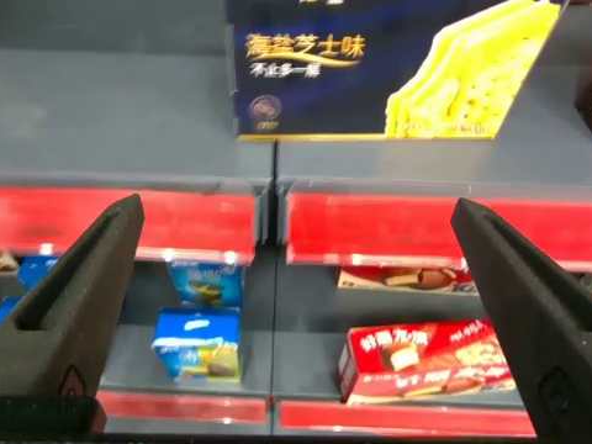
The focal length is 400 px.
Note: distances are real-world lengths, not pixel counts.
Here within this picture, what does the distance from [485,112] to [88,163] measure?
23.9 centimetres

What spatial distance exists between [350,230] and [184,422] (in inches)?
19.44

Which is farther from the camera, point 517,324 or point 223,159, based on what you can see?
point 223,159

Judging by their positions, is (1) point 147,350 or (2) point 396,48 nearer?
(2) point 396,48

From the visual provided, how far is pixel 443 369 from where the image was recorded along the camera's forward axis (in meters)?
0.496

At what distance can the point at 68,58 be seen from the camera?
29.5cm

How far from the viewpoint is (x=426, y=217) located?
0.239 metres

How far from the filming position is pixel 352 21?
20.5 cm

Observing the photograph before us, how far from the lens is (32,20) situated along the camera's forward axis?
0.330 m

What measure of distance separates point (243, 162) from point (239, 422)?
48.3cm

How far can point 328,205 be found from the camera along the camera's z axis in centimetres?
23.4

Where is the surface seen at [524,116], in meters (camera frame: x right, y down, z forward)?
(0.151, -0.070, 0.278)

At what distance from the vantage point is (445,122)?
0.253 meters

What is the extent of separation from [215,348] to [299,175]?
1.061ft

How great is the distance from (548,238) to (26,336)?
0.267m

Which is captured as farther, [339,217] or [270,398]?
[270,398]

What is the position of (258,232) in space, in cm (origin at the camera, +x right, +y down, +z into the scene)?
(-2.3, 0.6, 24.5)

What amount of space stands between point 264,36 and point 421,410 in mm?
540

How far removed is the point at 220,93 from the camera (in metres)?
0.279

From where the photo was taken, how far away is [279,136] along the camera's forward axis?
254 mm

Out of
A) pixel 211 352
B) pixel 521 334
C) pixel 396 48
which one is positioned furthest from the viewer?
pixel 211 352

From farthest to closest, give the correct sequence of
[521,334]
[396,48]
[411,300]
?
[411,300]
[396,48]
[521,334]

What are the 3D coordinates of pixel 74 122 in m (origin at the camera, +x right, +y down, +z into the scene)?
(-0.143, -0.064, 0.253)
